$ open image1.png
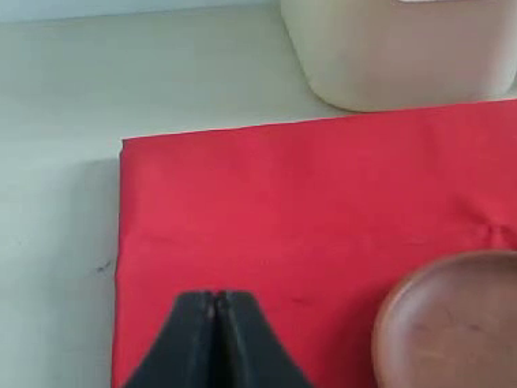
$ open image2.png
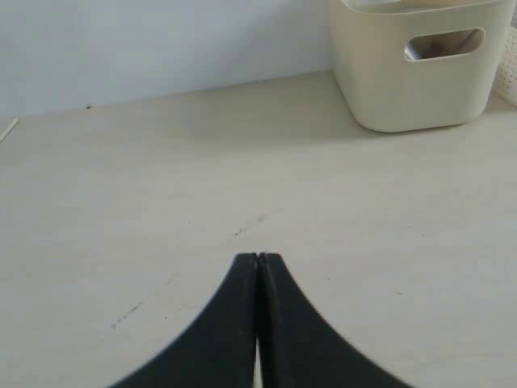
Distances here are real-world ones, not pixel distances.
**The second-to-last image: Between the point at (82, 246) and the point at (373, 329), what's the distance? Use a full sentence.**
The actual distance between the point at (82, 246) and the point at (373, 329) is close to 16.3 centimeters.

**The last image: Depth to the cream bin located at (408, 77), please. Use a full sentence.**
The picture puts the cream bin located at (408, 77) at a depth of 42.7 centimeters.

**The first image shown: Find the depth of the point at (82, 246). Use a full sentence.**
Relative to the camera, the point at (82, 246) sits at a depth of 37.1 centimeters.

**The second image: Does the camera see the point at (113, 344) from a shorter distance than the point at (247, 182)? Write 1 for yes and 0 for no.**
1

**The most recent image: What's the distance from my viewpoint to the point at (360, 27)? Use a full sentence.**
From where the picture was taken, the point at (360, 27) is about 42.1 centimeters away.

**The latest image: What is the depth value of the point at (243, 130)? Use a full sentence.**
The point at (243, 130) has a depth from the camera of 53.5 centimeters.

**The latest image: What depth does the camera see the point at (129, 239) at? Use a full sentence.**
The camera depth at the point at (129, 239) is 39.0 centimeters.

